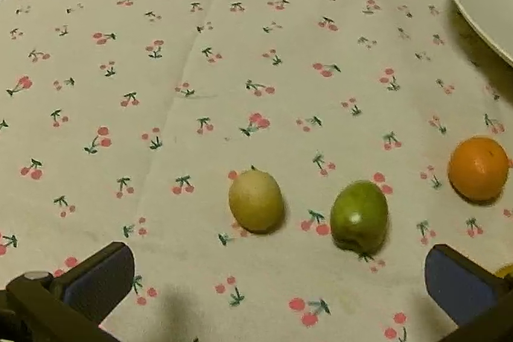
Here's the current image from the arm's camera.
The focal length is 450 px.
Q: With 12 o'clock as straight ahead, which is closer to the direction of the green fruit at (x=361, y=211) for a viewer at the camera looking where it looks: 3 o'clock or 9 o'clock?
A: 3 o'clock
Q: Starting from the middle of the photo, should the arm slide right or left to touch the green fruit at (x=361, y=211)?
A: right
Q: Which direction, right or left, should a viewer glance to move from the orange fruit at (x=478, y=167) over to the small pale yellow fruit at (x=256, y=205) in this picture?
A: left
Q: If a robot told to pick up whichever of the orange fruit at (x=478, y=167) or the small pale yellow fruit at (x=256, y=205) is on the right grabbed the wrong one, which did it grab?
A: the small pale yellow fruit
